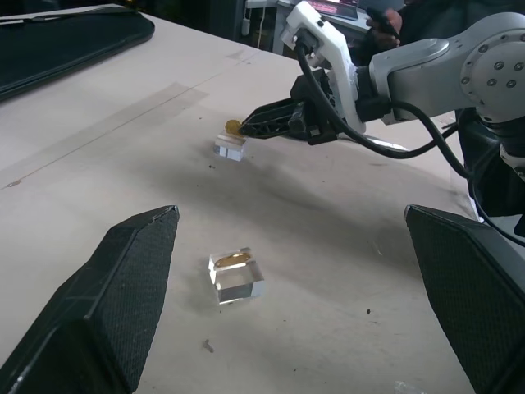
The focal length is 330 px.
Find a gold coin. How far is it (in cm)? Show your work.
Location: (235, 258)
Endpoints: (215, 263), (250, 255)
Size in the image = sqrt((250 - 215)**2 + (263 - 255)**2) = 36 px
Actual size ~ 2.4 cm
Depth = focal length * actual size / size in the image = 330 * 2.4 / 36 = 22.0 cm
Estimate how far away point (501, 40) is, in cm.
19.9
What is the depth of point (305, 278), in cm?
22.4
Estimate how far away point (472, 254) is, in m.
0.07
